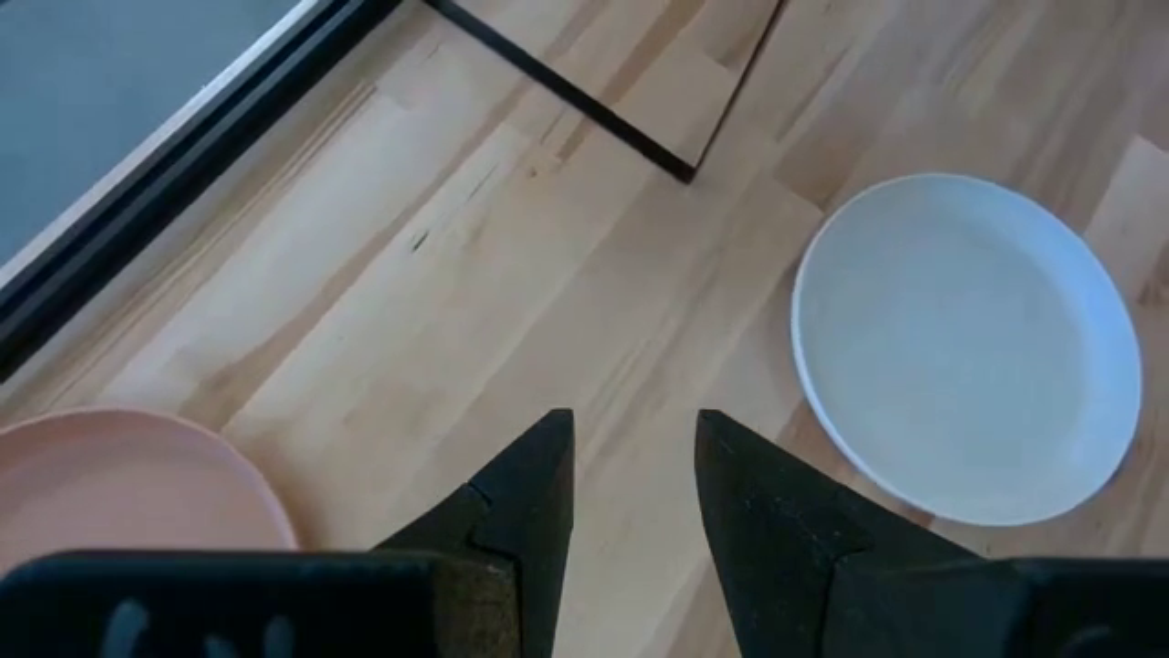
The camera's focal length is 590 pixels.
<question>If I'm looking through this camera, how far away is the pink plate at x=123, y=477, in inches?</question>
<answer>10.8 in</answer>
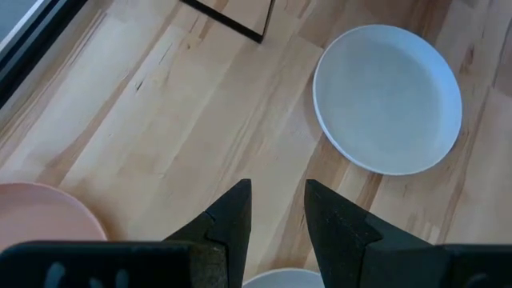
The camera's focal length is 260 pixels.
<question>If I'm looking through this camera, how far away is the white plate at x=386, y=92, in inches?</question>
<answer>12.9 in</answer>
